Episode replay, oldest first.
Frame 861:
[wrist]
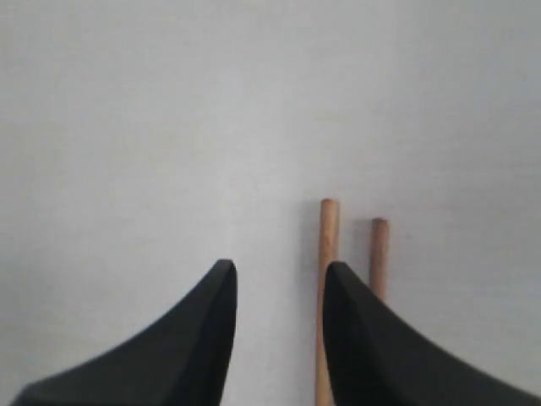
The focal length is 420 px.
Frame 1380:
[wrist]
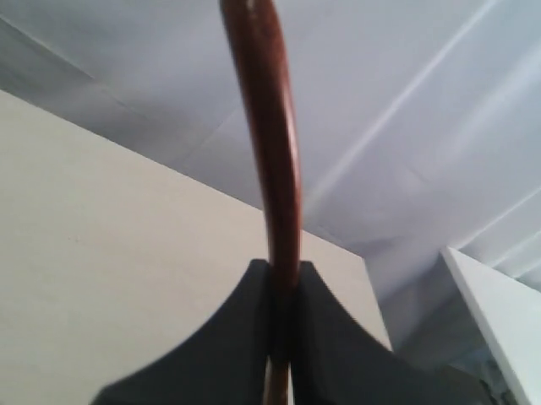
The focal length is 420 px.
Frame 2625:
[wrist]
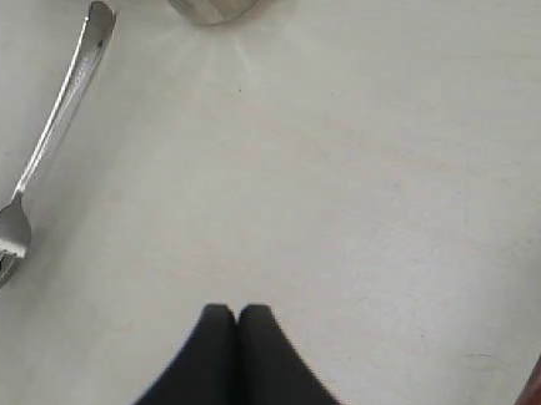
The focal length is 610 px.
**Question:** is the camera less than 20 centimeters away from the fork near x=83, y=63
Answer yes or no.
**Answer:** No.

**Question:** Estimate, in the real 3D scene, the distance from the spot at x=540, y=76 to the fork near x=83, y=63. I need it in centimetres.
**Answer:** 25.9 centimeters.

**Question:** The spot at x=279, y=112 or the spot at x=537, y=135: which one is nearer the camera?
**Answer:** The spot at x=537, y=135.

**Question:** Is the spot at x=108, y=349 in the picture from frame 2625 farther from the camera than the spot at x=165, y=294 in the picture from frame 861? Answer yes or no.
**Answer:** Yes.

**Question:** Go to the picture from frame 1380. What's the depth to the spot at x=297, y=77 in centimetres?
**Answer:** 83.7 centimeters.

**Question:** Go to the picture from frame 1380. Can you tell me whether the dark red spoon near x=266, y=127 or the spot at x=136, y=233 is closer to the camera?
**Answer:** The dark red spoon near x=266, y=127.

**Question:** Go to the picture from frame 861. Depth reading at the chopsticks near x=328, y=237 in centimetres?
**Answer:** 16.4 centimeters.

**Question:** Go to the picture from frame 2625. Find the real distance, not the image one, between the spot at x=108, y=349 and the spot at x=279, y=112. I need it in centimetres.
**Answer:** 14.8 centimeters.

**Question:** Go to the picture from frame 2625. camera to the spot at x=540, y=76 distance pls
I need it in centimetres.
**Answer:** 26.6 centimeters.

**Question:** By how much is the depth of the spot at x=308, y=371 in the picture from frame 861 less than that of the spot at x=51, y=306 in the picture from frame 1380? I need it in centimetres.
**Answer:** 22.5 centimeters.

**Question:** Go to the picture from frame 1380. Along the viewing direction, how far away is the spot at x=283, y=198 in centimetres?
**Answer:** 8.5 centimeters.

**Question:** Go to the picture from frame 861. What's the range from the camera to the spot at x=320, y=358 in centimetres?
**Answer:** 17.1 centimeters.

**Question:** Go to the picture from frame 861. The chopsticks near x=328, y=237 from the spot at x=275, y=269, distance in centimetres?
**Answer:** 2.7 centimeters.

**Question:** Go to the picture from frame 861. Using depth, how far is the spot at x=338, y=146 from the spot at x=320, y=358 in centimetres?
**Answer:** 8.7 centimeters.

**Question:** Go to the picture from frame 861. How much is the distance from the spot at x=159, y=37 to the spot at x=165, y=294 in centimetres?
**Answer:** 11.2 centimeters.

